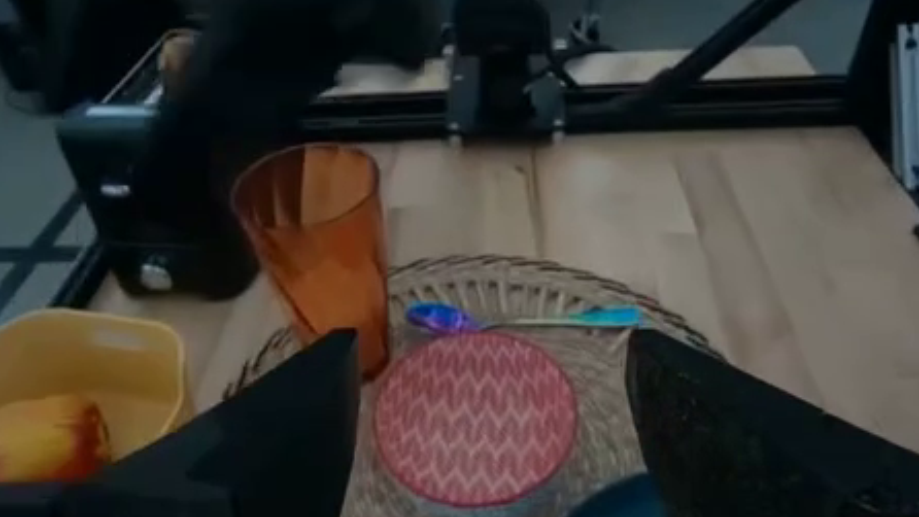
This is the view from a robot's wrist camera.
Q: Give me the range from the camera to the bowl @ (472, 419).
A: about 0.388 m
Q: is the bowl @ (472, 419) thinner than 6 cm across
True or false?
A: false
